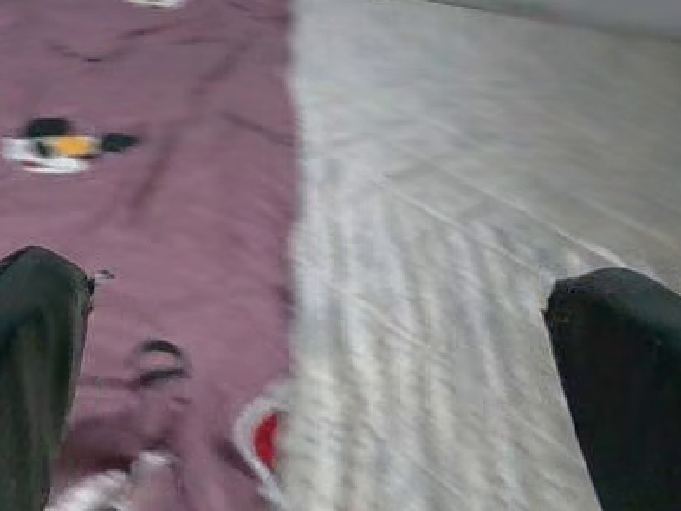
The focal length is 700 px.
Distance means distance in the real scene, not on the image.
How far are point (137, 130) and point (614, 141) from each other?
2.254 feet

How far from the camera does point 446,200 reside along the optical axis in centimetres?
85.0

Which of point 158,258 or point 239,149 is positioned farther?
point 239,149

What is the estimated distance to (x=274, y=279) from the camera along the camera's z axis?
618 millimetres

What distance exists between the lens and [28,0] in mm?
997

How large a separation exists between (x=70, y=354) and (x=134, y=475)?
1.183 ft

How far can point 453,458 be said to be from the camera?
55.1 centimetres

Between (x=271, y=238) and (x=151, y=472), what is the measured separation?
11.88 inches

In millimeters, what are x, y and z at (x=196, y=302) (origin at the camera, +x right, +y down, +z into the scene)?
(-120, 39, 577)

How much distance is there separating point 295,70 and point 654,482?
3.399 ft

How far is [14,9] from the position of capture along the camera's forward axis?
0.96 metres

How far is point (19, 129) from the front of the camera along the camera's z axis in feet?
2.46

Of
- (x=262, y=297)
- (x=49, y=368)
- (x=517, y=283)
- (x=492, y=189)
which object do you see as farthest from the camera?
(x=492, y=189)

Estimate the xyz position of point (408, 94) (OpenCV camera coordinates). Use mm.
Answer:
(97, -239, 1071)

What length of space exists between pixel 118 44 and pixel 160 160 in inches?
12.39

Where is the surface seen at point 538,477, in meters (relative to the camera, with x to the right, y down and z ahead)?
(0.148, 0.168, 0.555)

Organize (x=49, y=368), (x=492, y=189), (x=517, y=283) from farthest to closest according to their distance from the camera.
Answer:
1. (x=492, y=189)
2. (x=517, y=283)
3. (x=49, y=368)

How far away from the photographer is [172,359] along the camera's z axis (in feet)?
1.72

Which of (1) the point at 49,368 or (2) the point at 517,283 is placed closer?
(1) the point at 49,368

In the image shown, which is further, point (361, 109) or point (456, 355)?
point (361, 109)

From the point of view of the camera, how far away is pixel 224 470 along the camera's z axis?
1.359 feet

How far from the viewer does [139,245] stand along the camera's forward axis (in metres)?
0.62

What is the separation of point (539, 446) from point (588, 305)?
0.52 metres
